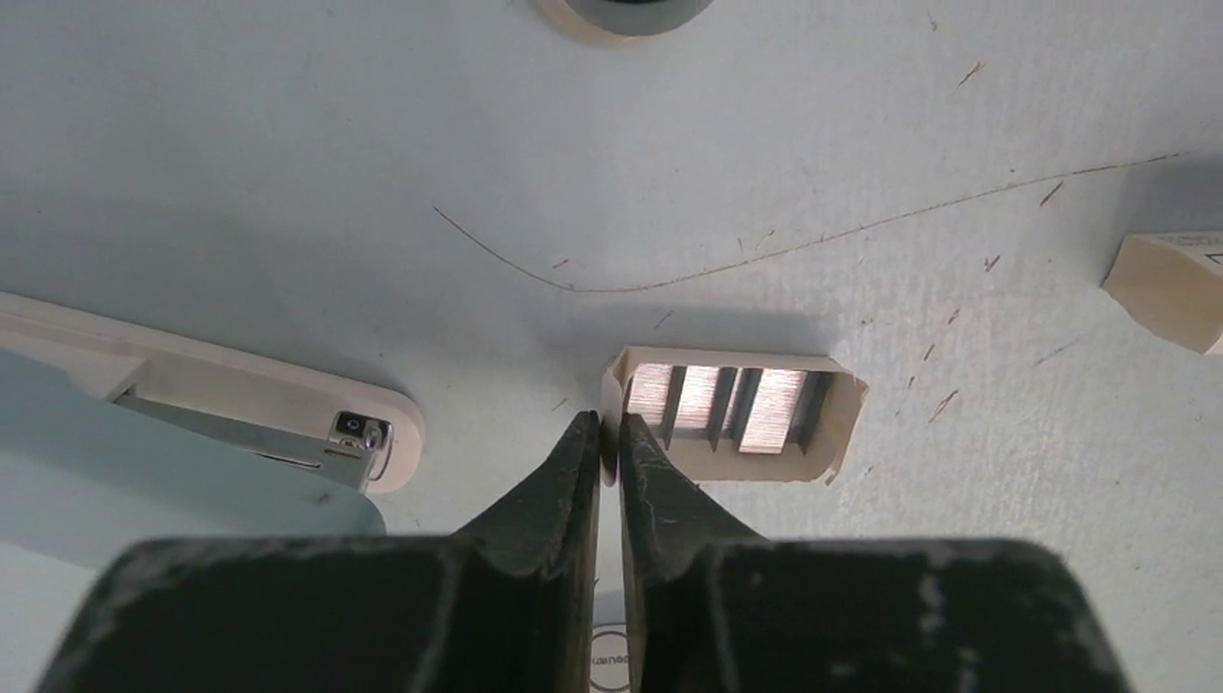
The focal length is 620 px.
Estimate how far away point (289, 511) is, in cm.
11.3
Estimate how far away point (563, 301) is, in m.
0.147
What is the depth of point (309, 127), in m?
0.123
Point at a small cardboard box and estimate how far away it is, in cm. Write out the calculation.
Position in the image: (1166, 277)
Opposite edges: (1163, 234), (1163, 337)
Apparent size = 337 - 234 = 103 px
Actual size ≈ 2.4 cm
Distance = focal length · actual size / apparent size = 620 · 2.4 / 103 = 14.4 cm
